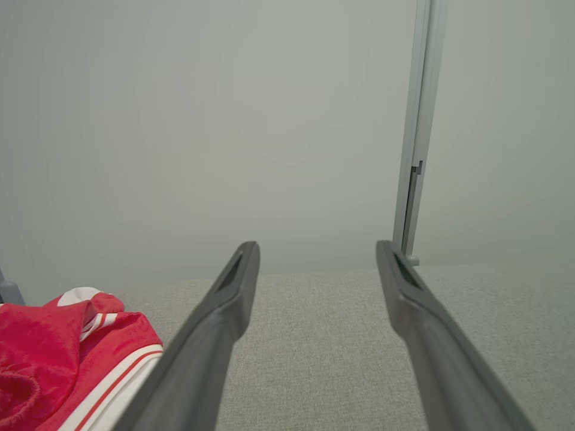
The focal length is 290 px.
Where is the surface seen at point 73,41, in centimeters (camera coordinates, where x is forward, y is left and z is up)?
(58.7, 39.4, 32.2)

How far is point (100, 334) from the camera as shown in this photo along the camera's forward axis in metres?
0.290

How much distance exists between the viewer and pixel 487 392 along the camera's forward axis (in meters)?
0.048

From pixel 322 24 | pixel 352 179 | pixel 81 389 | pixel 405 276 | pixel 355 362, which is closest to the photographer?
pixel 405 276

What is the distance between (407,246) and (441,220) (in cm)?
11.4

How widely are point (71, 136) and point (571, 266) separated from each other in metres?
0.979

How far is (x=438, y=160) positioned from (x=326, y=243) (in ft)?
1.137

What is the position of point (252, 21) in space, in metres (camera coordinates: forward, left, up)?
(0.582, 0.065, 0.373)

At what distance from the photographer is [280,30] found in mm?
588

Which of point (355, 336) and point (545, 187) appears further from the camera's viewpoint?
point (545, 187)

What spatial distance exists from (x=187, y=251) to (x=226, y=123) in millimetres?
314

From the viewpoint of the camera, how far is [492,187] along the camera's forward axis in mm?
712

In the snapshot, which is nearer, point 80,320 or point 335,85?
point 80,320

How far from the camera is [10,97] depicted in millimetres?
614

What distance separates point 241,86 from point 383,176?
371 mm

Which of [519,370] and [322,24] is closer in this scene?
[519,370]

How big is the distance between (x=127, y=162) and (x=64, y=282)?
13.70 inches

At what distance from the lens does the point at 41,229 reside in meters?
0.704

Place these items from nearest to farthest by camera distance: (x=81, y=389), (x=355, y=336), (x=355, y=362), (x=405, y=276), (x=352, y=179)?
(x=405, y=276)
(x=81, y=389)
(x=355, y=362)
(x=355, y=336)
(x=352, y=179)

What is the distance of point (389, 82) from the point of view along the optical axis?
625 mm

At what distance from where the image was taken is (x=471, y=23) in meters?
0.592

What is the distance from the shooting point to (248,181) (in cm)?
68.3

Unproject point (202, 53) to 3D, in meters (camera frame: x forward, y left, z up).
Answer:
(0.599, 0.161, 0.314)
